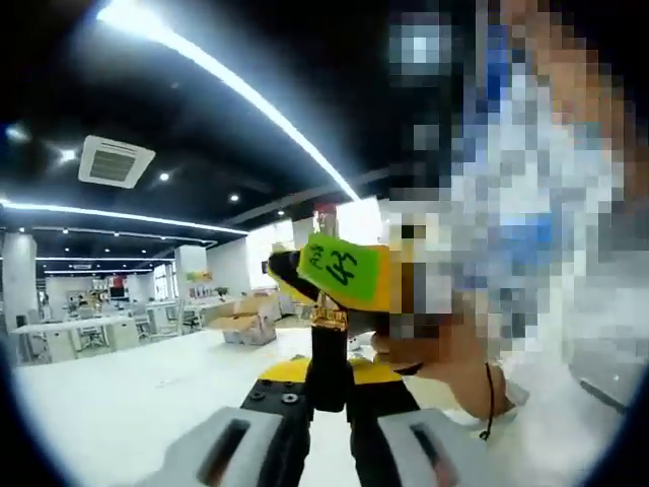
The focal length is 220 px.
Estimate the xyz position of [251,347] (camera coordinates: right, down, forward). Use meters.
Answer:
(-0.319, 0.376, 0.786)

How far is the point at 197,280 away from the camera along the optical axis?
14.237 feet

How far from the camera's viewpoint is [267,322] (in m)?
0.860

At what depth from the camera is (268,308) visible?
892mm

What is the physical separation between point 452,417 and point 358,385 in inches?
11.57

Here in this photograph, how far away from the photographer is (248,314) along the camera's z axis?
91.6 centimetres

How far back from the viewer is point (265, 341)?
0.829 m

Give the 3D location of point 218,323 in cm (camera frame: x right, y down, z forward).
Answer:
(-48.5, 29.2, 81.5)

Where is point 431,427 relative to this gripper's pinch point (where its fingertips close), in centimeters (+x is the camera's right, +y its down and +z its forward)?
(4.1, 1.4, -7.0)

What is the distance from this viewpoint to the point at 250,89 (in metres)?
1.334

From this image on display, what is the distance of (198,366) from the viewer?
0.569 meters

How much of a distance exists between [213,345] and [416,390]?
0.886 meters

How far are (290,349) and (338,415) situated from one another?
45.7 centimetres

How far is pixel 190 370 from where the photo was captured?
0.527 metres

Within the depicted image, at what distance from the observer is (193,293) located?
4156 mm

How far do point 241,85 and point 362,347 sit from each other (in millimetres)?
2007

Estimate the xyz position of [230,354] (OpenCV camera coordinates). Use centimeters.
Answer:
(-38.6, 38.3, 71.0)

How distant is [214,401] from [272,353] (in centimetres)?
34.5

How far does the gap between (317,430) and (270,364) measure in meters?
0.369
